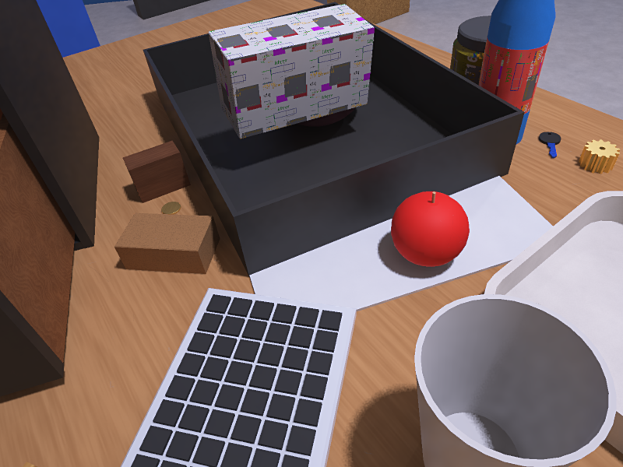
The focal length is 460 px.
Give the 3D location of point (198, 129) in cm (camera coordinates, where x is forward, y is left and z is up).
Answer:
(61.7, 15.1, 13.8)

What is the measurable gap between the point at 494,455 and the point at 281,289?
243 millimetres

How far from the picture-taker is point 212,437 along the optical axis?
30.9cm

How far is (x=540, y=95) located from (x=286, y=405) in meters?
0.532

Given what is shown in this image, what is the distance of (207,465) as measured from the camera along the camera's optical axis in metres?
0.295

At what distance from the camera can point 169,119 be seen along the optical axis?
2.127 feet

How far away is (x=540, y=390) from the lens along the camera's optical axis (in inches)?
10.47

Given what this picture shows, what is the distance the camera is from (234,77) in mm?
451

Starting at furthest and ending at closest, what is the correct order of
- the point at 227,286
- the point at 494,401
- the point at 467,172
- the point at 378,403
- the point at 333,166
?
the point at 333,166
the point at 467,172
the point at 227,286
the point at 378,403
the point at 494,401

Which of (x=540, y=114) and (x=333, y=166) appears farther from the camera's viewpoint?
(x=540, y=114)

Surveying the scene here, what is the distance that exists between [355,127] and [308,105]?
98 millimetres

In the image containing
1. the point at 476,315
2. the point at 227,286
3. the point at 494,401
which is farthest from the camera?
the point at 227,286

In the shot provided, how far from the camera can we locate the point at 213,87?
0.702m

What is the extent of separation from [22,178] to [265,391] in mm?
266

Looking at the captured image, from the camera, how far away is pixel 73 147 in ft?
1.627

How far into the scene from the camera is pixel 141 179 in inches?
19.66

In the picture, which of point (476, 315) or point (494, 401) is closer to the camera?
point (476, 315)

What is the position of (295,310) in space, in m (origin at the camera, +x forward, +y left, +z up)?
(0.377, 0.013, -0.063)

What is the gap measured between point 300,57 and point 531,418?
373mm

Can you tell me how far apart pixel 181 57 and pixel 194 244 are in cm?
37.3

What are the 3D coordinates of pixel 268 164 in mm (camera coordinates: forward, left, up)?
(546, 51, 81)

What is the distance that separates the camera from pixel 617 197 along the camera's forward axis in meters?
0.417

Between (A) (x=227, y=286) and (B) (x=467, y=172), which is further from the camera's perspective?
(B) (x=467, y=172)
